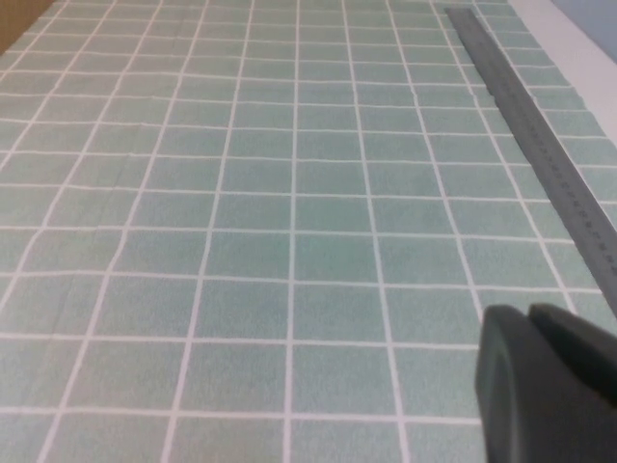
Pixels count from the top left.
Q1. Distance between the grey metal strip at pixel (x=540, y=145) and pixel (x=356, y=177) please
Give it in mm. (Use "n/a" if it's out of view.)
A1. 143mm

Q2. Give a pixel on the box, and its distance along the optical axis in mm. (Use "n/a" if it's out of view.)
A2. n/a

